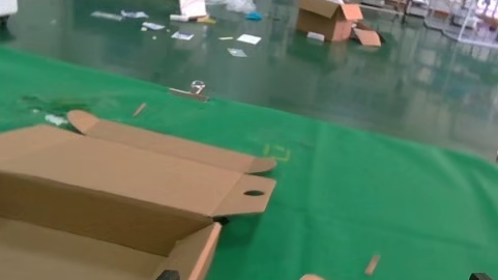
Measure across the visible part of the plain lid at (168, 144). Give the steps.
True size ~ 29.1 cm
Edge pixels: (67, 119), (269, 170)
Size in pixels = sqrt((269 - 67)**2 + (170 - 119)**2) = 208 px
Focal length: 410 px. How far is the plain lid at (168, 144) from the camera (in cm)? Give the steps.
Depth = focal length * true size / size in pixels = 410 * 29.1 / 208 = 57.4 cm
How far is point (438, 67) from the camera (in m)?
4.227
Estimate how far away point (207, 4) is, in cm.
469.5
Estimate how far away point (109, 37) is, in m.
3.193
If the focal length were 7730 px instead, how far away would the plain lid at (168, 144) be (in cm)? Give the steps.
Depth = focal length * true size / size in pixels = 7730 * 29.1 / 208 = 1081.5 cm
